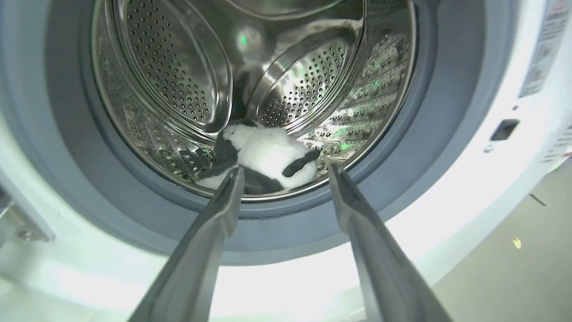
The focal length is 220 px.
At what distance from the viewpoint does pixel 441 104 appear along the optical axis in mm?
206

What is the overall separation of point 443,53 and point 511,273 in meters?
0.798

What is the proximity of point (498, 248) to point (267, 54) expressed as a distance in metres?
0.910

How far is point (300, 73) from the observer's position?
1.710 feet

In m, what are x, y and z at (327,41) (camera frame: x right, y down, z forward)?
(0.093, -0.290, 0.495)

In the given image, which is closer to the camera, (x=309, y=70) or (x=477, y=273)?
(x=309, y=70)

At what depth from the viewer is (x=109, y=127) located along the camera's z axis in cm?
18.7

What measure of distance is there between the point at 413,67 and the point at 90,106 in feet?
0.953

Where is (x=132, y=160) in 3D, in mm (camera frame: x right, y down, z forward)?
(-147, -9, 206)

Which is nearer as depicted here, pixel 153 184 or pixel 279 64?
pixel 153 184

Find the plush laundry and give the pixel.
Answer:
[263,156]

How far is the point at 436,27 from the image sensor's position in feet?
0.607

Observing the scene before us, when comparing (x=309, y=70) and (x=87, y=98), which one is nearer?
(x=87, y=98)

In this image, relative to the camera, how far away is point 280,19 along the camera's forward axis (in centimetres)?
46.4

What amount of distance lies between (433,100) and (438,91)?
10mm

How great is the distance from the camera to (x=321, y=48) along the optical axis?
503 millimetres

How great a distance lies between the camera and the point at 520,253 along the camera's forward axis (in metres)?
0.672

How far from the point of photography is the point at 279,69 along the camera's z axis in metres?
0.518
